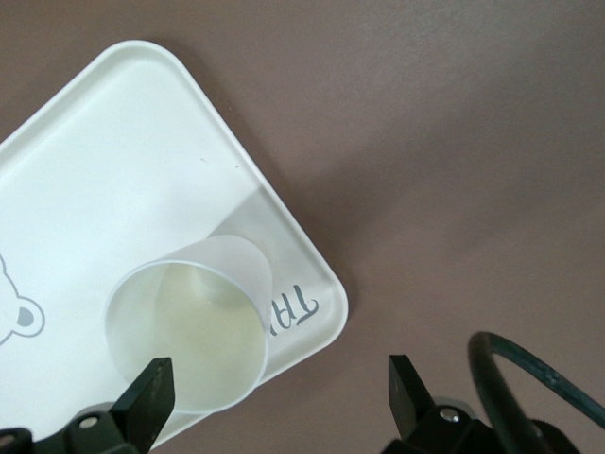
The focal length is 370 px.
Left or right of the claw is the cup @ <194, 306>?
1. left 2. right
1.
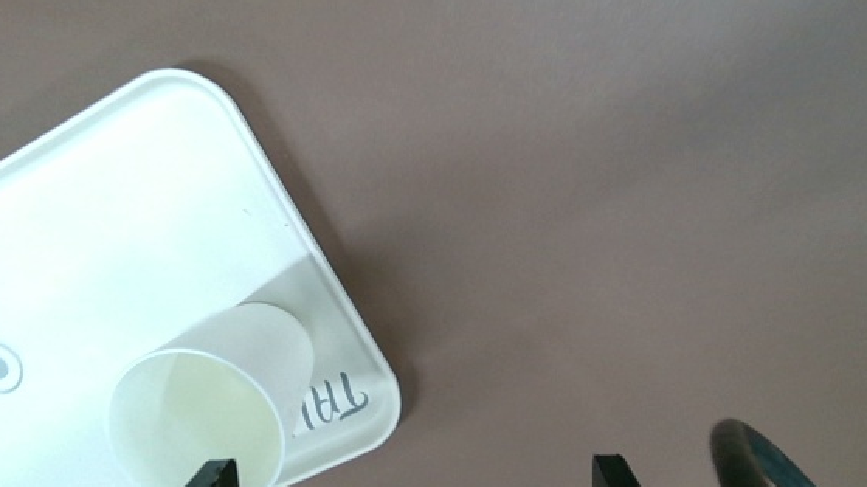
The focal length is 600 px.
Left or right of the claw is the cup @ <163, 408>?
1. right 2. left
2.
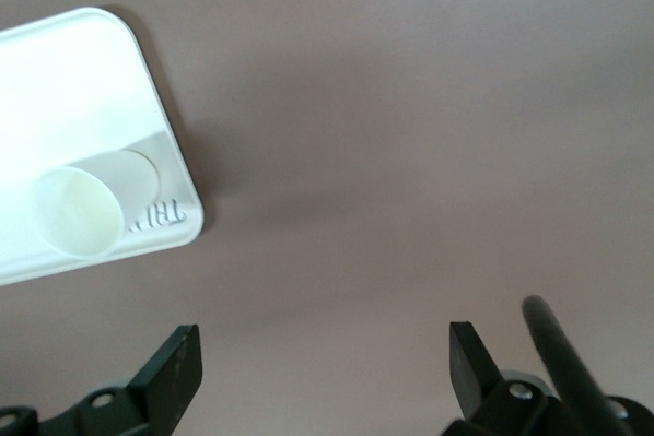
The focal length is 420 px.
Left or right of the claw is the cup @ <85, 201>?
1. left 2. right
1.
